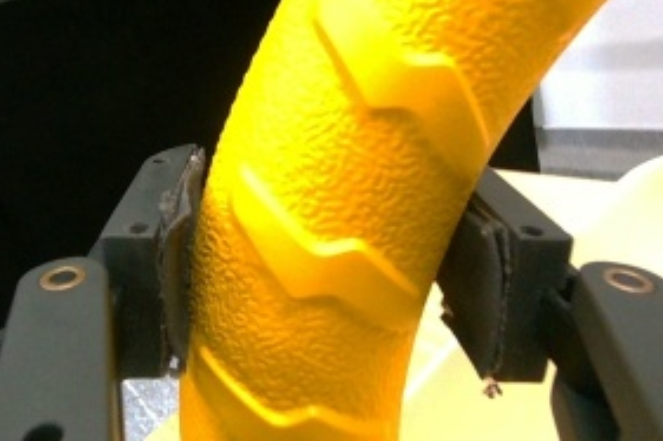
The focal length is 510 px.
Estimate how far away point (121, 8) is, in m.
1.08
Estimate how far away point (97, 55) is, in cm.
107.4
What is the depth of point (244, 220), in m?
0.07
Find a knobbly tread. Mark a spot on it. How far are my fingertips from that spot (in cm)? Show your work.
Where the fingertips would meet: pixel (308, 197), depth ~ 11.2 cm
Knobbly tread: pixel (322, 270), depth ~ 6.9 cm
Forward = object depth - fingertip depth = 6.9 - 11.2 = -4.3 cm
Right of the fingertips ~ -0.2 cm
Down from the fingertips ~ 0.7 cm
Total distance = sqrt(forward**2 + right**2 + down**2) = sqrt((-4.3)**2 + (-0.2)**2 + 0.7**2) = 4.4 cm
